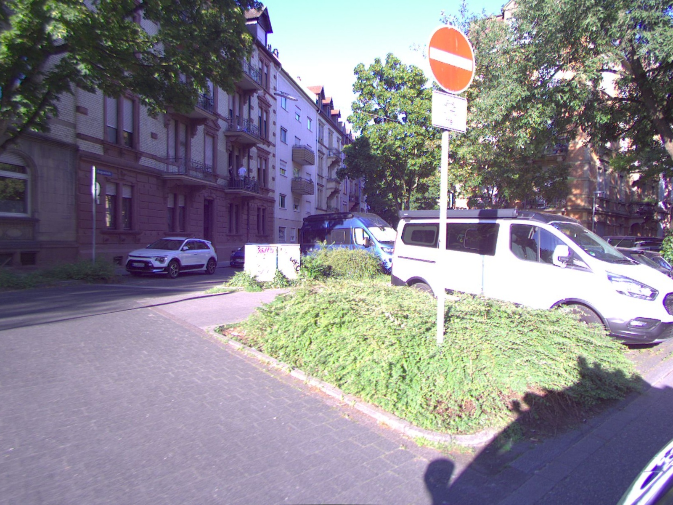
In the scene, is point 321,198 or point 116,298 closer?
point 116,298

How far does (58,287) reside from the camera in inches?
420

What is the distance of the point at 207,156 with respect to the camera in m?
25.8

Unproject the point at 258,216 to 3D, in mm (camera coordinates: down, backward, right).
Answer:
(-2753, -32930, -6214)

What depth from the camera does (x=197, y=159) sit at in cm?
2446

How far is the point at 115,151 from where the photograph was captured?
18180 millimetres

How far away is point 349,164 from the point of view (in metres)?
28.0

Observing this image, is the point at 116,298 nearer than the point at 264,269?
Yes

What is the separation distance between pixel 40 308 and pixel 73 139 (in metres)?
11.3

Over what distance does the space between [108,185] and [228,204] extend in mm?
9941

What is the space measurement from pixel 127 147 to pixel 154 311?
13729 millimetres

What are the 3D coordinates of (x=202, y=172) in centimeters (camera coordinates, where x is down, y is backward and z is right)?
(-462, -2489, -802)

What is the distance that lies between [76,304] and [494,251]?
7774 millimetres

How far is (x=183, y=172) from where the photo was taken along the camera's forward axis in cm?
2082

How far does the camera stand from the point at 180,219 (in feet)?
78.0

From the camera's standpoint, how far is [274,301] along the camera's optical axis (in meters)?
6.72

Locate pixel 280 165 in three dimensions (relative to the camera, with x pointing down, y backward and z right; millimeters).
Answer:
(-7376, -36793, -4929)

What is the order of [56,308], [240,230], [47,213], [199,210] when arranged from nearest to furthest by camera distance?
[56,308], [47,213], [199,210], [240,230]

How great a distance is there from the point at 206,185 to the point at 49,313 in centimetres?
1728

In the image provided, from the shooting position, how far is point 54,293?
934cm

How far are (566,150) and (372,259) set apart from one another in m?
18.2

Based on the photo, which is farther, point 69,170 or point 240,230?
point 240,230

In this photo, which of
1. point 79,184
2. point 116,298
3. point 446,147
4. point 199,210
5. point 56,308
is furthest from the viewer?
point 199,210
